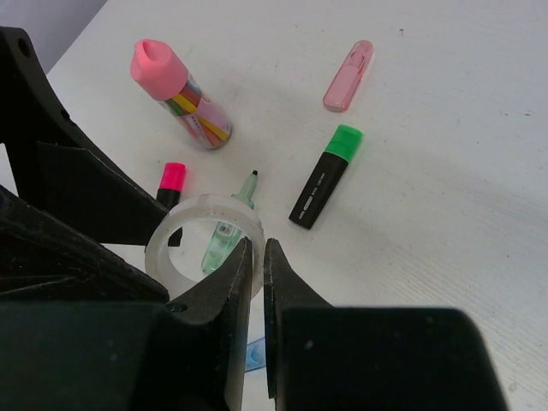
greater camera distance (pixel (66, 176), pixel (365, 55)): pixel (365, 55)
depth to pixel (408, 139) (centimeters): 31
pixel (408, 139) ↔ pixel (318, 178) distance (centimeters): 9
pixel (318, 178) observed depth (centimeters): 31
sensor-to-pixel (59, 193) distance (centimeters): 16
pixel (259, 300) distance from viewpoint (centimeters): 8
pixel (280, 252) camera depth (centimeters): 12
